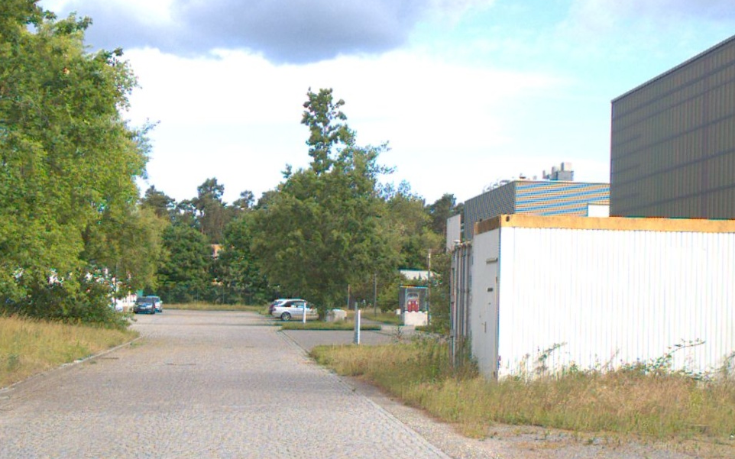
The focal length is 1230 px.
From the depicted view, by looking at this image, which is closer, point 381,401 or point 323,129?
point 381,401

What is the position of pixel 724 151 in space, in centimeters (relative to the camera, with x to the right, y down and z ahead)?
(1255, -258, 4463)

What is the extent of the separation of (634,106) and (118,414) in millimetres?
41593

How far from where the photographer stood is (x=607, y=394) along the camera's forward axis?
16.6 metres

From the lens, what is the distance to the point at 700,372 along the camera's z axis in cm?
1969

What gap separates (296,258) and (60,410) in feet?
197

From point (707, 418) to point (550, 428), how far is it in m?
2.07

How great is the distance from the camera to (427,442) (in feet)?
44.8

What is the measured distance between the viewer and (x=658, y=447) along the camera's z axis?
1338 cm

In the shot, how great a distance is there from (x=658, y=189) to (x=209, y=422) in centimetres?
3821

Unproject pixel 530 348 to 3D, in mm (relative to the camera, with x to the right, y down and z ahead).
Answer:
(2551, 1786, 19483)

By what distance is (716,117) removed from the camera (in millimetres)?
45492

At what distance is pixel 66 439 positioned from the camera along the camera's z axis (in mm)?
13443

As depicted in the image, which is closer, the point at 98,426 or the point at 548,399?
the point at 98,426

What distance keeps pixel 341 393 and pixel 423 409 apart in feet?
10.00

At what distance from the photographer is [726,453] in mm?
12707

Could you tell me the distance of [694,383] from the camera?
16726 mm

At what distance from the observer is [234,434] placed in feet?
46.6

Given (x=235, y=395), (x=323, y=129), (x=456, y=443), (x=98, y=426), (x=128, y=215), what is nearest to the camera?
(x=456, y=443)

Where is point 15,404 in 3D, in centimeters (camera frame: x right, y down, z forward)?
(-540, 255, 1853)

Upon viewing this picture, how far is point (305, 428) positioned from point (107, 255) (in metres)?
34.4

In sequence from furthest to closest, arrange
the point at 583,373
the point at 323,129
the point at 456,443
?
1. the point at 323,129
2. the point at 583,373
3. the point at 456,443

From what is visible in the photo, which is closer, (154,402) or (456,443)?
(456,443)
